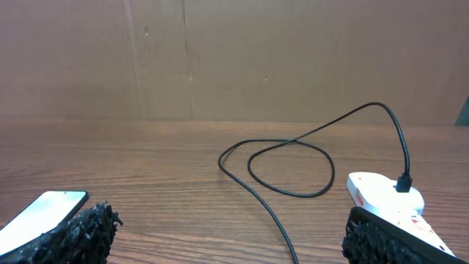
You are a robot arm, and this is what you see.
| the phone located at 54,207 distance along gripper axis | 7.6 in |
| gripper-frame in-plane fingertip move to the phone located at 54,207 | left 10.3 in, down 6.9 in |
